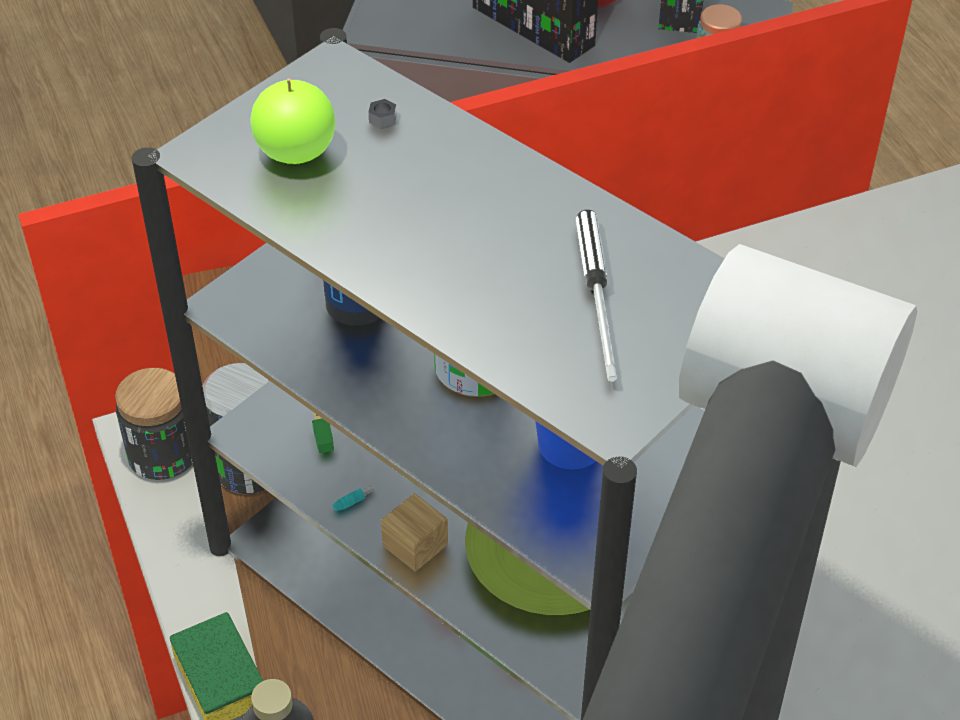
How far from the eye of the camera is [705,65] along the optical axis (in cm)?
191.2

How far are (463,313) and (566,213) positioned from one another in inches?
4.73

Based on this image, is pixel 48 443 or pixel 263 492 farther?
pixel 48 443

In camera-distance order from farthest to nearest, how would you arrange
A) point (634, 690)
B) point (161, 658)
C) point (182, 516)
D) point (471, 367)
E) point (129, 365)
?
point (161, 658)
point (129, 365)
point (182, 516)
point (471, 367)
point (634, 690)

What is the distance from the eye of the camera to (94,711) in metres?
2.42

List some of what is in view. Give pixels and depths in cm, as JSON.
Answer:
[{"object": "block", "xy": [414, 532], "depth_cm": 132.0}, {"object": "screwdriver", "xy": [596, 278], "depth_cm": 110.3}]

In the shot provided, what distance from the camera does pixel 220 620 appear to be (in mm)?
1465

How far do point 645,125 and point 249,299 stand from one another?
75.5cm

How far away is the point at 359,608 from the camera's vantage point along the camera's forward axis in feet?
4.93

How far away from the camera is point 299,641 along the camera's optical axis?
4.881 feet

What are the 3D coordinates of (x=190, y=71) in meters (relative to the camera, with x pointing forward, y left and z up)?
(3.422, 0.593, 0.591)

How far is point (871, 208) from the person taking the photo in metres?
1.87

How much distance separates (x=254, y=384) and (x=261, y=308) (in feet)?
0.73

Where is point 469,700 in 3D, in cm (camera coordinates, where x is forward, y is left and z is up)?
(144.0, 0.9, -29.3)

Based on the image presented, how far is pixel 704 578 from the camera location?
2.610 ft

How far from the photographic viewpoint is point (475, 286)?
1.12 metres

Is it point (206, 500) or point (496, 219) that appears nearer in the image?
point (496, 219)

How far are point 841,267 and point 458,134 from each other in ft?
2.36
